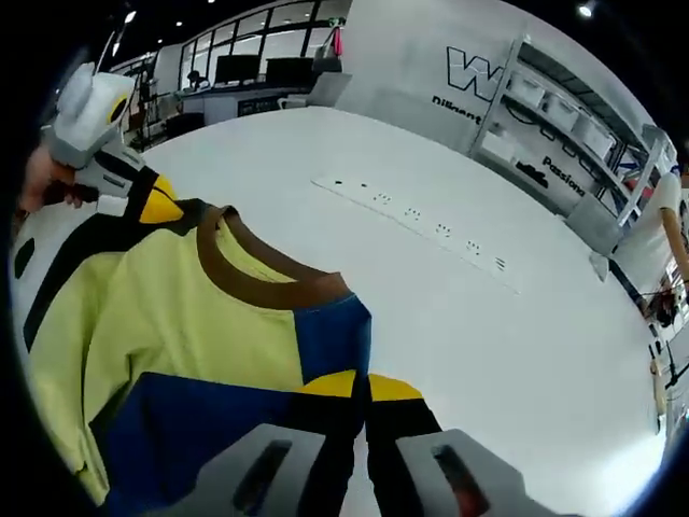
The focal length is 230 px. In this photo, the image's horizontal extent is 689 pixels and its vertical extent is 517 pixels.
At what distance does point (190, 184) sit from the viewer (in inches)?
8.94

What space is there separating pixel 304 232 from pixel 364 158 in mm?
241

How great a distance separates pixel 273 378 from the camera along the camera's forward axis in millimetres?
110

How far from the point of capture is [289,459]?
0.044 metres

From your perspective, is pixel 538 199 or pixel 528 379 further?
pixel 538 199

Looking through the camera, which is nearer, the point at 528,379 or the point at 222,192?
the point at 528,379

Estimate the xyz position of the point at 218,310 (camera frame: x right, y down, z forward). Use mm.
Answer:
(-91, 27, 127)

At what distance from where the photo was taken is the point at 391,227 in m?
0.240

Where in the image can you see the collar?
(253,280)

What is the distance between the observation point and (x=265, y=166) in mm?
286

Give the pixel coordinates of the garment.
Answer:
(162, 312)

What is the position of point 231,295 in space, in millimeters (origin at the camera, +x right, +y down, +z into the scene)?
(-85, 18, 137)

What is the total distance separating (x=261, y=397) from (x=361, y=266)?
5.04 inches

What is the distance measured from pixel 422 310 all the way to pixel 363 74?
2566 millimetres

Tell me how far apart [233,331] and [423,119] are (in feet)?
3.280

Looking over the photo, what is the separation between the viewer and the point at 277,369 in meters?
0.113

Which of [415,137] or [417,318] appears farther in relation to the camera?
[415,137]

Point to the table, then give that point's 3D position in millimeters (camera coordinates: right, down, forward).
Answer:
(484,323), at (114, 49, 177)

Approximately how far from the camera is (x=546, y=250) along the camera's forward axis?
0.330 meters

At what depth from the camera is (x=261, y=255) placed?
0.167 metres
